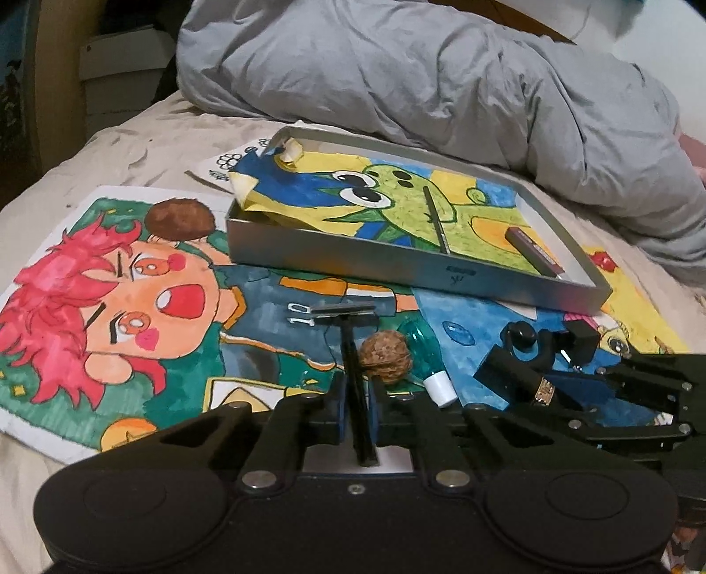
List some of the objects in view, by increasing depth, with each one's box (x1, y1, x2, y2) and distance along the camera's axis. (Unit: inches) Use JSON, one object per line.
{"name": "red-haired character drawing", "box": [0, 217, 220, 409], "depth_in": 6.4}
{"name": "green glass bottle", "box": [398, 319, 458, 408], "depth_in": 7.5}
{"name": "gray shallow box", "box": [227, 126, 612, 314], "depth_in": 8.3}
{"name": "black earphone", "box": [500, 321, 556, 372], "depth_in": 8.6}
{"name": "black pencil", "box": [423, 185, 450, 254], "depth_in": 11.6}
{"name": "dark eraser", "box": [505, 227, 564, 277], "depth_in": 12.2}
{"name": "blue and yellow drawing", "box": [233, 152, 542, 274], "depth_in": 13.3}
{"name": "green cartoon character drawing", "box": [327, 164, 536, 273], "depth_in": 13.9}
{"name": "gray blanket", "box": [177, 0, 706, 285], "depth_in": 16.8}

